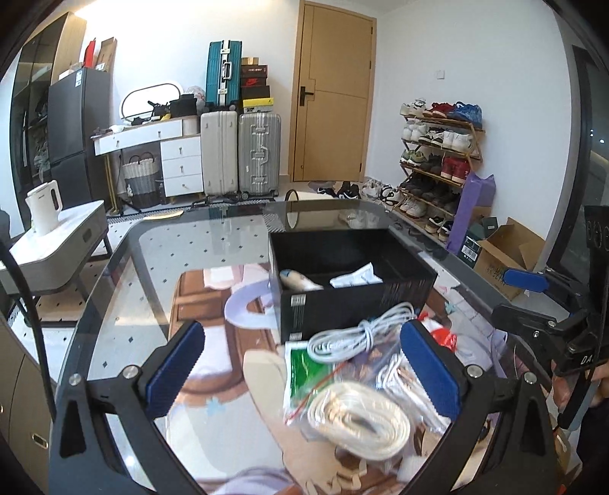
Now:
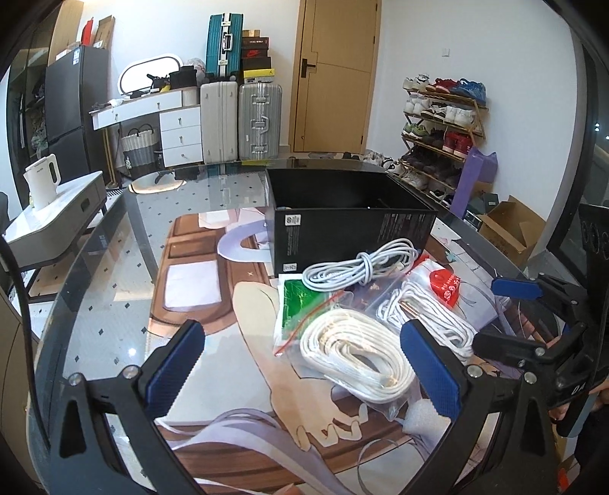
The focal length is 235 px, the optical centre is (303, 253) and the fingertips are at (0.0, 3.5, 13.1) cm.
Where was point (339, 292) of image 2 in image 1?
[342, 363]
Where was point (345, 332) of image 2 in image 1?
[347, 404]
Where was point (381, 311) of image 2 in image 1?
[381, 378]
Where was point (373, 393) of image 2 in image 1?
[371, 453]
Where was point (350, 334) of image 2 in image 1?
[352, 405]
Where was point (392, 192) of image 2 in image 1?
[394, 249]
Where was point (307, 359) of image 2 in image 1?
[313, 427]
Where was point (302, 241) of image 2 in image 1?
[307, 314]
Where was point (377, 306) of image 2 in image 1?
[377, 372]
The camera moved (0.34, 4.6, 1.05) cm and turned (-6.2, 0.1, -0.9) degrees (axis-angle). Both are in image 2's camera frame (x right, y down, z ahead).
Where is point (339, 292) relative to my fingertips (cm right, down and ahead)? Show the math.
In image 1: (342, 363)
Lens distortion: too large to triangulate
Estimated depth ≈ 18.9 cm
Right of the camera = (x - centre x) * depth / focal length = (339 - 303) * 18.9 / 235 = 2.9 cm
Down from the camera = (y - centre y) * depth / focal length = (292 - 253) * 18.9 / 235 = 3.1 cm
Offset = (right, down, depth) - fingertips = (2.9, 3.1, 18.9) - (0.0, 3.5, 13.1) = (2.9, -0.4, 5.8) cm
Would the fingertips close on that exact spot? no
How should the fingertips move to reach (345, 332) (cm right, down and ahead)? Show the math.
In image 1: (347, 404)
Lens distortion: too large to triangulate
Estimated depth ≈ 15.4 cm
Right of the camera ≈ 2.9 cm
Down from the camera ≈ 5.5 cm
Offset = (right, down, depth) - fingertips = (2.9, 5.5, 15.4) - (0.0, 3.5, 13.1) = (2.9, 2.0, 2.3) cm
Would the fingertips close on that exact spot? no
